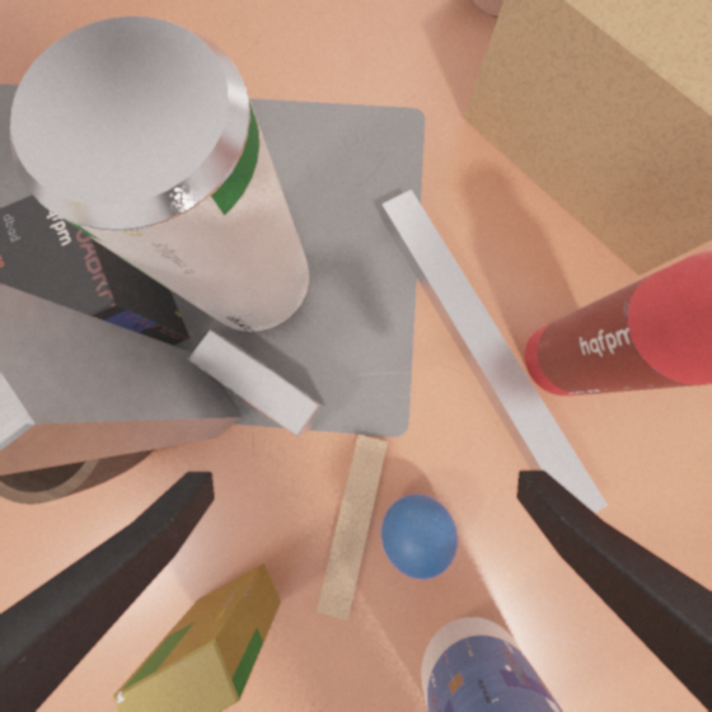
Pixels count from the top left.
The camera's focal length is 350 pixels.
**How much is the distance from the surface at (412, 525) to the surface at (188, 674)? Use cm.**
10

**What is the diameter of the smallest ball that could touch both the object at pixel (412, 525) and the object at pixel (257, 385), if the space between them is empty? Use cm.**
6

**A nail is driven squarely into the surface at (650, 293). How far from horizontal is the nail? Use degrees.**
1

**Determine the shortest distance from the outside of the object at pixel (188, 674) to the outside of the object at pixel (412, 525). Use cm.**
6

